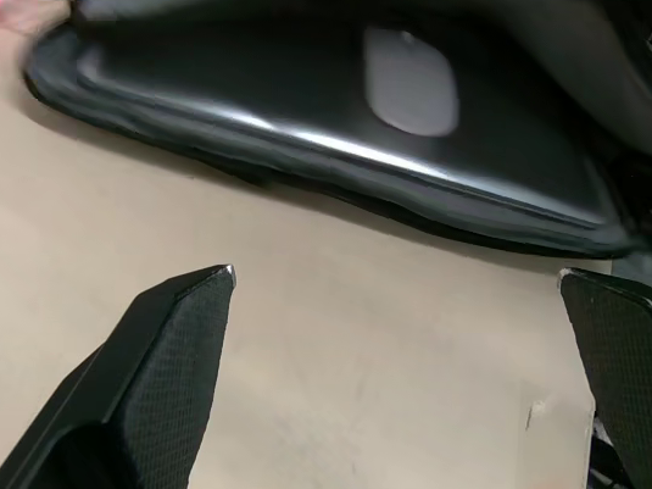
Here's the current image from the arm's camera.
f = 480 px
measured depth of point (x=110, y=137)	25.4 centimetres
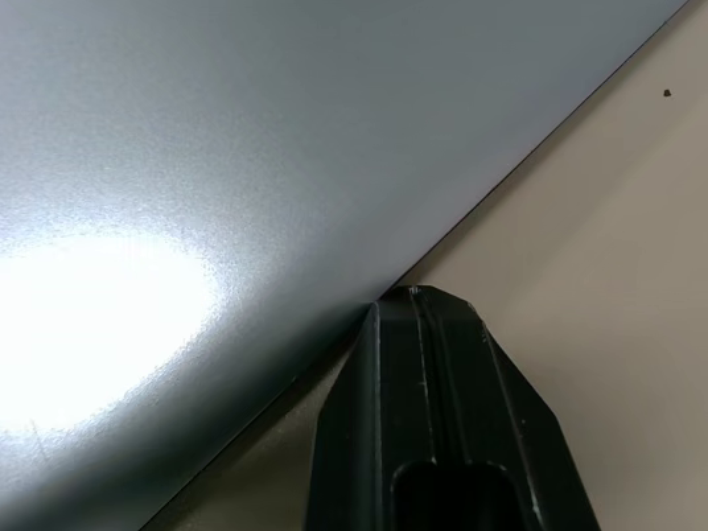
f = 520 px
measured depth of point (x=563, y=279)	10.5 centimetres
